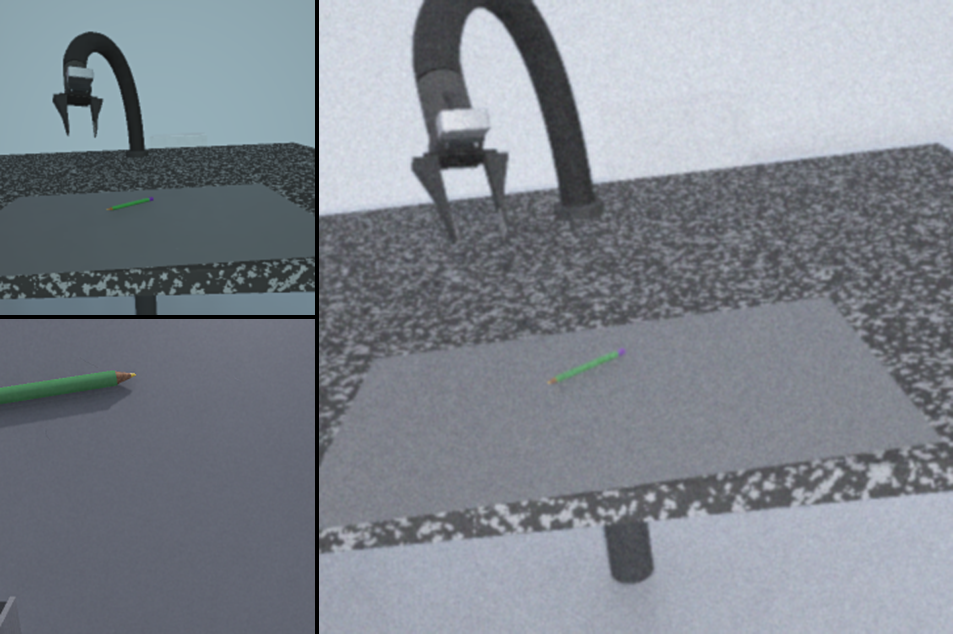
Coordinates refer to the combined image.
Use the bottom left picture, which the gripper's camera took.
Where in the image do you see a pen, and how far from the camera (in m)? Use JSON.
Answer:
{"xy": [12, 394], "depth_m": 0.270}

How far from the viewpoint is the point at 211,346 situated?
294mm

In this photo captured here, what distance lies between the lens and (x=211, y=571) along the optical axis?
0.812 feet

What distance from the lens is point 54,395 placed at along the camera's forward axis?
10.85 inches

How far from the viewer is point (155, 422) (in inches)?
10.82
